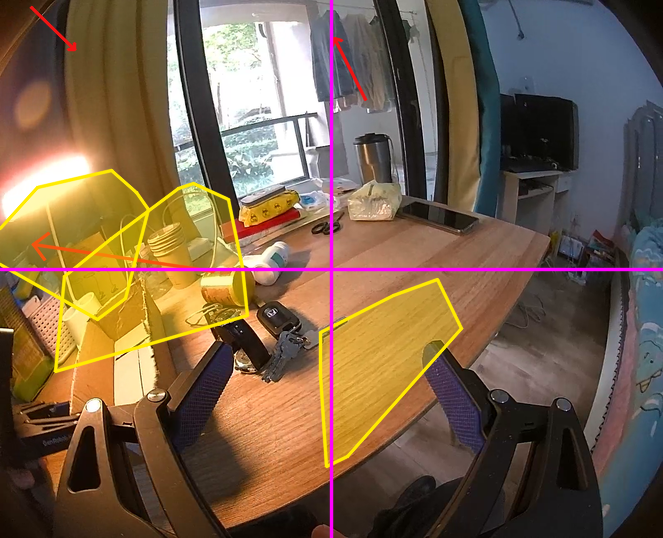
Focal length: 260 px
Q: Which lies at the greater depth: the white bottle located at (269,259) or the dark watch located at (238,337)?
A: white bottle
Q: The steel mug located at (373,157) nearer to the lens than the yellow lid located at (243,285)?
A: no
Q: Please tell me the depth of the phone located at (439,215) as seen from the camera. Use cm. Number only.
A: 45.3
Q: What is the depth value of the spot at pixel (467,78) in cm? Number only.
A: 68.0
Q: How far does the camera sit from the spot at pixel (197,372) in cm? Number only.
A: 8.2
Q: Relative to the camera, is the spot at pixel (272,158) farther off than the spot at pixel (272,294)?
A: yes
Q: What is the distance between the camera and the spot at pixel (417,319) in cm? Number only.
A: 26.5
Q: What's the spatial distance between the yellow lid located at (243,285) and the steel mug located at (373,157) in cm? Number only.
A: 41.9
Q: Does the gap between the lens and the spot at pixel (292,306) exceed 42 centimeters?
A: no
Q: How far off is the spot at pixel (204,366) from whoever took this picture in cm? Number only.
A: 8.6
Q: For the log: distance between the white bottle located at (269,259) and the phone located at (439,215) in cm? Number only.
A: 32.6
